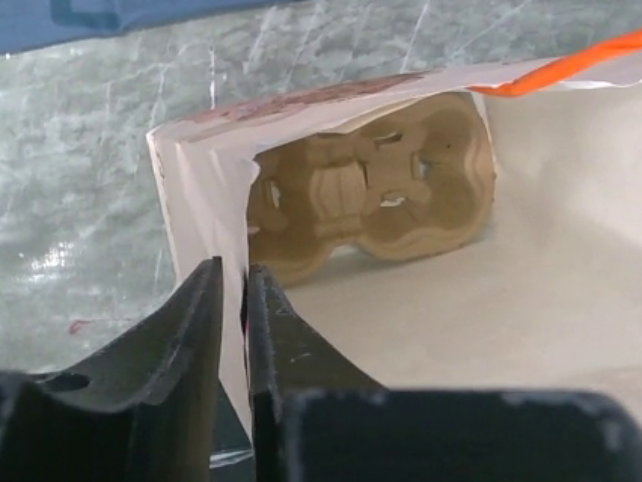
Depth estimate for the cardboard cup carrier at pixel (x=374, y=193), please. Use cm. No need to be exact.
39

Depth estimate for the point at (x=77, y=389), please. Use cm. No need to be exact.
7

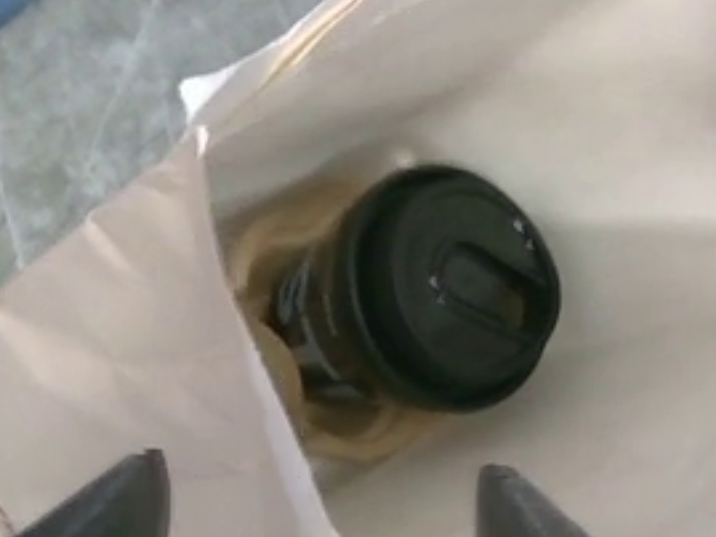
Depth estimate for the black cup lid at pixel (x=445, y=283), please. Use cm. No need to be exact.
35

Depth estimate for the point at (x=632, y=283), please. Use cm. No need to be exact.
37

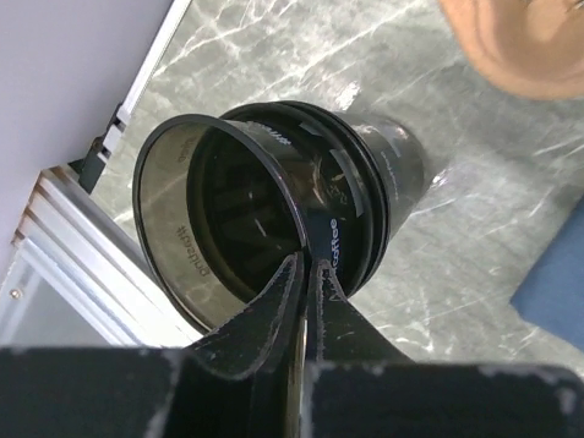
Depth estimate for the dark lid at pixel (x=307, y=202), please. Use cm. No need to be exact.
15

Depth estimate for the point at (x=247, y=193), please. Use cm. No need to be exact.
21

